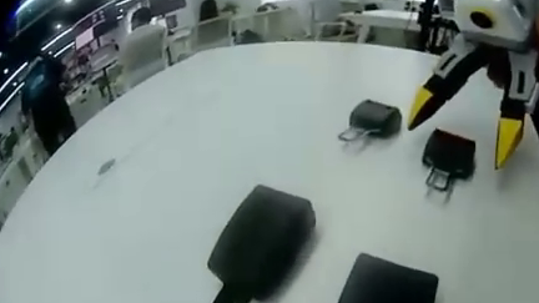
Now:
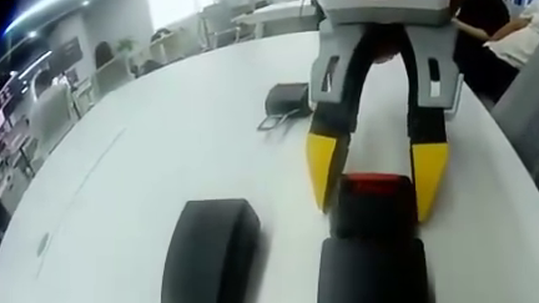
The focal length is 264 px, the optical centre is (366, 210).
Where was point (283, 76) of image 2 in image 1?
[375, 93]
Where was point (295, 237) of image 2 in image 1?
[341, 243]
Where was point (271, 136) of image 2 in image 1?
[349, 147]
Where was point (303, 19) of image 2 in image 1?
[409, 33]
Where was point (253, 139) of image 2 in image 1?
[332, 145]
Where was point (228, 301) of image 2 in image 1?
[268, 276]
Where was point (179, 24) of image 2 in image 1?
[287, 3]
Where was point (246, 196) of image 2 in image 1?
[311, 198]
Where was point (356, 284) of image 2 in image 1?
[374, 299]
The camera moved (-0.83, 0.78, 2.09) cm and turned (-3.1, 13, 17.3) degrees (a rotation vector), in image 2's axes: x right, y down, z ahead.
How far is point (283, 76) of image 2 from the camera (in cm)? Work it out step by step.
In image 1: (375, 93)
Lens distortion: too large to triangulate
Estimated depth: about 34.9 cm
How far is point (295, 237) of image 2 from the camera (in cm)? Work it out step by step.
In image 1: (341, 243)
Lens distortion: small
Corrected for the turn = (341, 243) rotated by (3.1, -13, -17.3) degrees = (289, 245)
Disparity in y = 245 - 237 = 8 px, too small to triangulate
Estimated depth: about 16.4 cm
